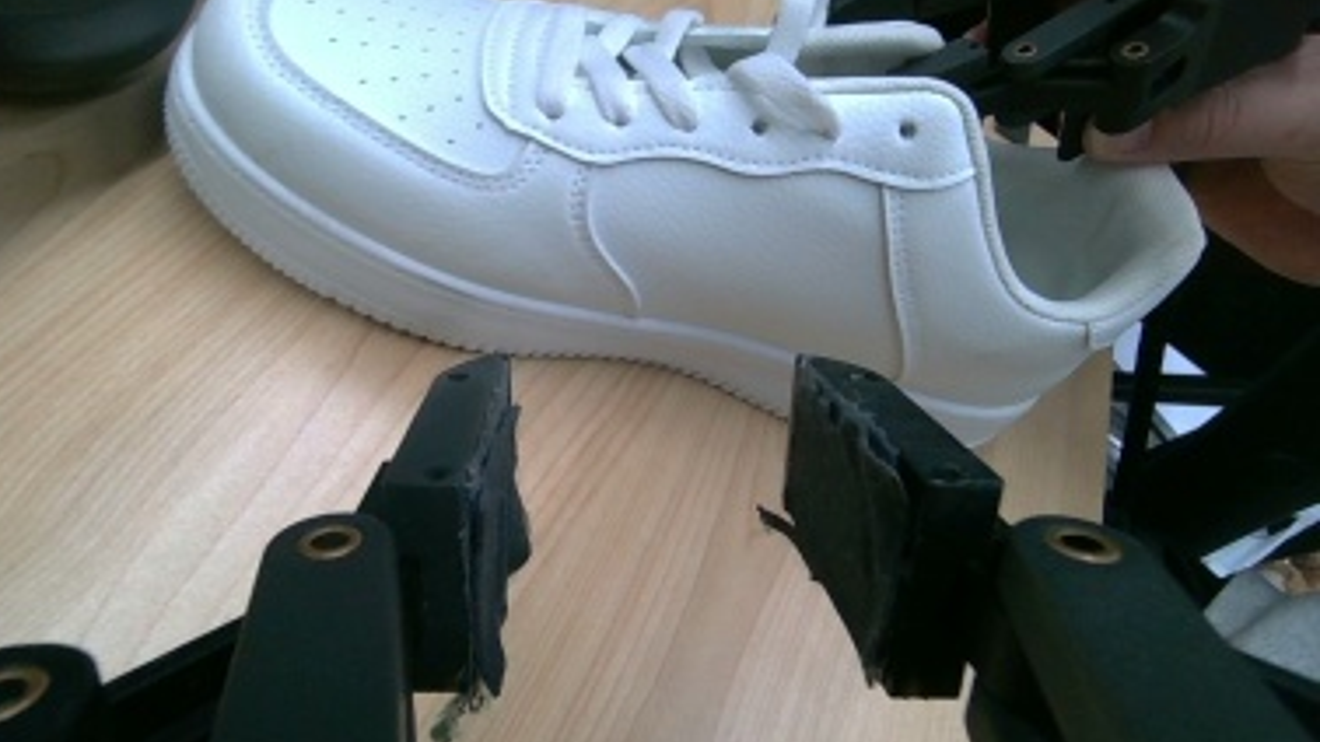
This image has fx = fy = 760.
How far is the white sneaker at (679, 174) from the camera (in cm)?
19.4
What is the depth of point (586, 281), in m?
0.196
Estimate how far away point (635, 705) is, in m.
0.192
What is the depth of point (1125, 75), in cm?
17.3
